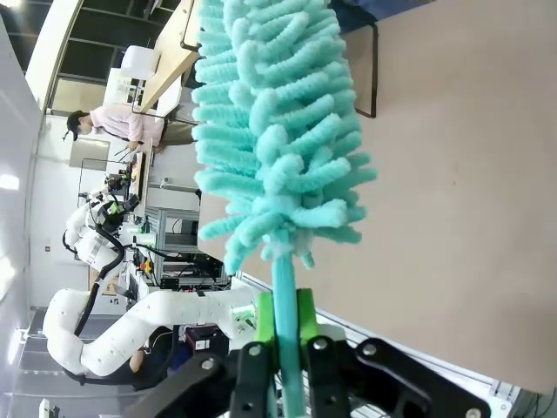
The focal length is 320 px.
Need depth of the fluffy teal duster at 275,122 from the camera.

By my estimate, the fluffy teal duster at 275,122 is 10.9 centimeters from the camera.

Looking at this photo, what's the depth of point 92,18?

From the viewpoint of this photo, point 92,18 is 410.4 centimeters away.

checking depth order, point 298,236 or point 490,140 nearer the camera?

Comparing how far point 298,236 and point 490,140 are from the camera, the nearer is point 298,236.

